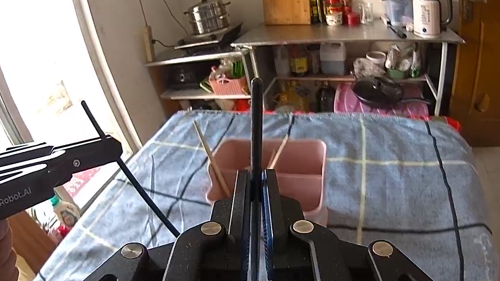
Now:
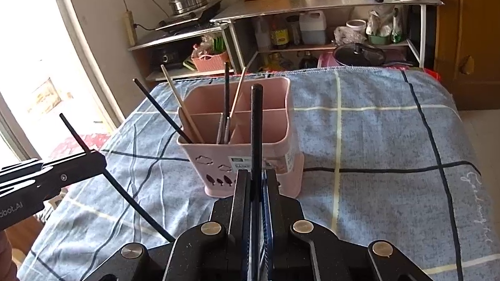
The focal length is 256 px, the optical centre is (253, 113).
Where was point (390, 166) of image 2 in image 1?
[410, 227]
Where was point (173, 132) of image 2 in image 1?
[194, 171]
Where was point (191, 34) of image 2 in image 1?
[210, 57]
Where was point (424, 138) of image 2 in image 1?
[444, 197]
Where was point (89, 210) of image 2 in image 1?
[104, 243]
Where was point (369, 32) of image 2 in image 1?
[388, 66]
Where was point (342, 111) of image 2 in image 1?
[366, 164]
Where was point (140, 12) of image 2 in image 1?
[159, 27]
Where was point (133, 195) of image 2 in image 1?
[151, 235]
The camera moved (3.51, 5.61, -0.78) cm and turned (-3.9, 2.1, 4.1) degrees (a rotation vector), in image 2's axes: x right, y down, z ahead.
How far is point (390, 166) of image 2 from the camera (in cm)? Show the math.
Same point in image 1: (410, 227)
Lens distortion: too large to triangulate
Depth by eye ~ 33.2 cm
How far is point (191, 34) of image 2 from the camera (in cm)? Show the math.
Same point in image 1: (210, 57)
Lens distortion: small
With the camera's turn undone = (210, 57) rotated by (3.9, -2.1, -4.1) degrees = (195, 42)
Disparity in y = 42 - 34 = 8 px, too small to triangulate
Depth by eye ~ 135.1 cm
